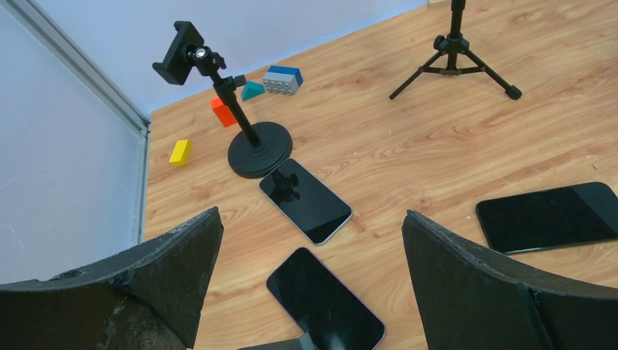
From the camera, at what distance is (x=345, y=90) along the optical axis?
1.885ft

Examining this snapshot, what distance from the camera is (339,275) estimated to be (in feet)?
1.284

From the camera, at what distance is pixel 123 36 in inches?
22.45

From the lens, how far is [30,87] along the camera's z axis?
1.502 feet

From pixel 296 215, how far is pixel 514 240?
0.269m

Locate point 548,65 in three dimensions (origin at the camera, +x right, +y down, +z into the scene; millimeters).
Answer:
(369, -177, 492)

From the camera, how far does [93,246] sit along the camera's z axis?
46.3 cm

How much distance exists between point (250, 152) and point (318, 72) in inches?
8.83

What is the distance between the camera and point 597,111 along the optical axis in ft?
1.405

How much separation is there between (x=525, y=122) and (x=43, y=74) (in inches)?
28.91

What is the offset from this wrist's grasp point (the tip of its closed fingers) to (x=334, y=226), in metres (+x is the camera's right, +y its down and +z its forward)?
(0.028, 0.047, 0.273)

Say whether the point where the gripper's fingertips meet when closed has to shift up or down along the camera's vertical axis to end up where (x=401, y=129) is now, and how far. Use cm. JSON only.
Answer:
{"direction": "up", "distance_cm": 9.4}

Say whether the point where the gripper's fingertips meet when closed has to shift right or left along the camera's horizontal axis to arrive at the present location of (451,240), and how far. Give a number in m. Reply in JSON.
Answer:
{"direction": "right", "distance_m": 0.047}

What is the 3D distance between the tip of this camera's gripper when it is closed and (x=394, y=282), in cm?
26.3

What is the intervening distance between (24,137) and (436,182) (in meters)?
0.560

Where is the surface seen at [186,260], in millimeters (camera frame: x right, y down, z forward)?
(-44, 28, 108)

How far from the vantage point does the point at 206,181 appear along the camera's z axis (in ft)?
1.749

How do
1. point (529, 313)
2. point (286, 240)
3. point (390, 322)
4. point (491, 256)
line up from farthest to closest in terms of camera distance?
point (286, 240) → point (390, 322) → point (491, 256) → point (529, 313)

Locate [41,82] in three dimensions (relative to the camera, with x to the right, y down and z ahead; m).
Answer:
(-0.421, -0.148, 0.480)

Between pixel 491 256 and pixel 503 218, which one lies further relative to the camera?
pixel 503 218

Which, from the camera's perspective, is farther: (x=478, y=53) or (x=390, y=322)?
(x=478, y=53)

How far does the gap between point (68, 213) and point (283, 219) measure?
0.304m

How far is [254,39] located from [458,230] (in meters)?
0.524

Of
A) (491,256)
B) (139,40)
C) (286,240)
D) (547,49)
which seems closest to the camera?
(491,256)

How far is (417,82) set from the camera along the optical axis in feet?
1.774

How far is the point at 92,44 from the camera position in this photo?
568 millimetres

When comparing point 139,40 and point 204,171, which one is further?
point 139,40
